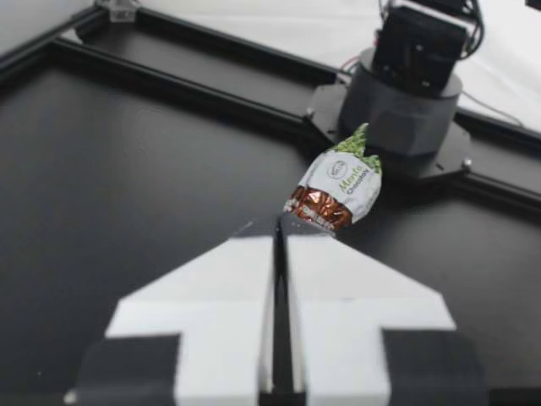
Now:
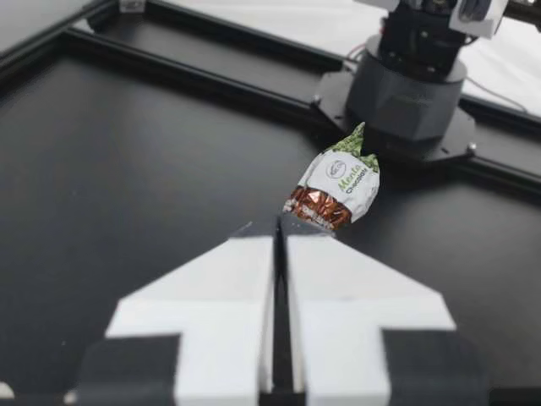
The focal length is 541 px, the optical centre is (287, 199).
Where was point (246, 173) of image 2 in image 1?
[236, 189]
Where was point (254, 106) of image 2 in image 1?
[245, 119]
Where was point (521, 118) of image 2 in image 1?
[516, 133]
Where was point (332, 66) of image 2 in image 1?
[325, 79]
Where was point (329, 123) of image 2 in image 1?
[322, 137]
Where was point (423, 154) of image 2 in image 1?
[418, 170]
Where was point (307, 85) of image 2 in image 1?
[300, 98]
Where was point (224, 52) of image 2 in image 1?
[216, 64]
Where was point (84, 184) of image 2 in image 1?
[68, 201]
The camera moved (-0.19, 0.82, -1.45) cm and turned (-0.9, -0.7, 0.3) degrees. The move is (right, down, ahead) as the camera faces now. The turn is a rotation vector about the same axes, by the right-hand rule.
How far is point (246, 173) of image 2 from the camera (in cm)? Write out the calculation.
In image 1: (236, 189)
Lens distortion: small
Corrected for the turn = (236, 189) rotated by (0.9, 0.7, -0.3) degrees = (243, 181)
Shift in y = 181 - 173 = 8 px, too small to triangulate
Depth by eye ≈ 53.5 cm
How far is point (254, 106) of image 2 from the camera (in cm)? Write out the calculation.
In image 1: (245, 119)
Lens distortion: small
Corrected for the turn = (245, 119) rotated by (0.9, 0.7, -0.3) degrees = (251, 111)
Shift in y = 111 - 106 = 5 px, too small to triangulate
Depth by eye ≈ 63.9 cm
